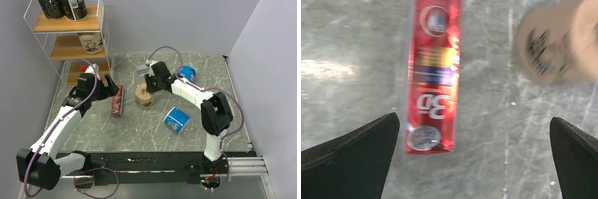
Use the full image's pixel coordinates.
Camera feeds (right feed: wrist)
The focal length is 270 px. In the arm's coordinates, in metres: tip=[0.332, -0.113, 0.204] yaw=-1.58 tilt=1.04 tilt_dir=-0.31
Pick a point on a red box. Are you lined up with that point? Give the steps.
Red box: at (433, 64)
Going straight down, the gripper lands at: (412, 116)
Offset right in the image ≈ 0.019 m
Offset up in the image ≈ 0.058 m
Image right, in the arm's axes = (cos(yaw), sin(yaw)) = (cos(-1.58), sin(-1.58)) = (-0.009, -1.000)
Image up, in the arm's axes = (-sin(yaw), cos(yaw)) = (1.000, -0.009)
Move = offset right · image right + offset up · image up = 0.019 · (-0.009, -1.000) + 0.058 · (1.000, -0.009) = (0.058, -0.020) m
Target = tip + move = (0.332, -0.113) + (0.058, -0.020) = (0.390, -0.133) m
Length of the move = √(0.058² + (-0.020)²) = 0.061 m
Lined up (within 0.02 m)? 0.061 ≥ 0.02, so no
